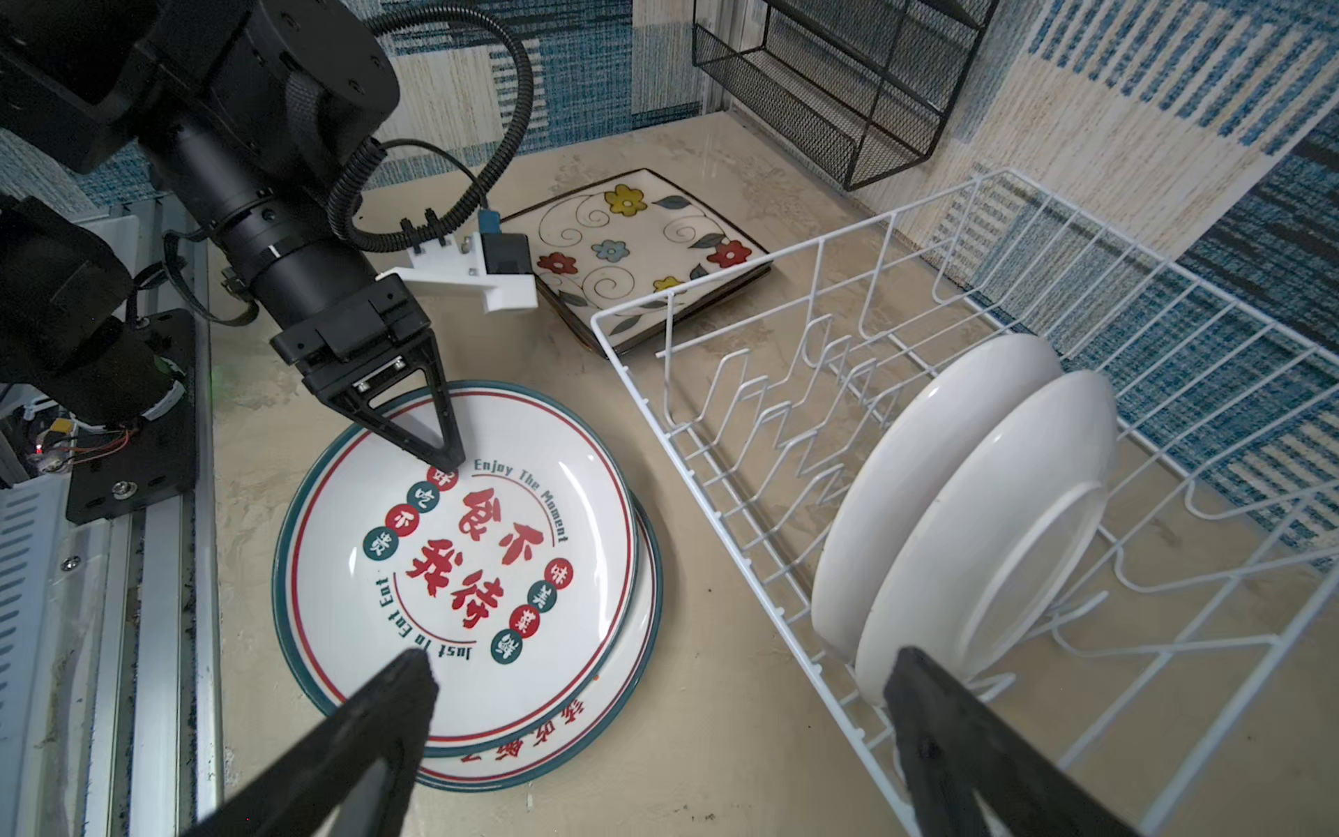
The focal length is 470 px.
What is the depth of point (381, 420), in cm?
27.3
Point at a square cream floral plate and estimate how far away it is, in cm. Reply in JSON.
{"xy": [625, 236], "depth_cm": 50.0}
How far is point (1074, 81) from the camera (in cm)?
42.1
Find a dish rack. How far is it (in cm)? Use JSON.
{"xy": [778, 381], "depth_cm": 44.1}
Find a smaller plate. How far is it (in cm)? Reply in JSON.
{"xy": [1001, 536], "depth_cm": 20.2}
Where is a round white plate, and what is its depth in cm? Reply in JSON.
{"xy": [481, 565], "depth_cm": 31.4}
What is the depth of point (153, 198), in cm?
54.3
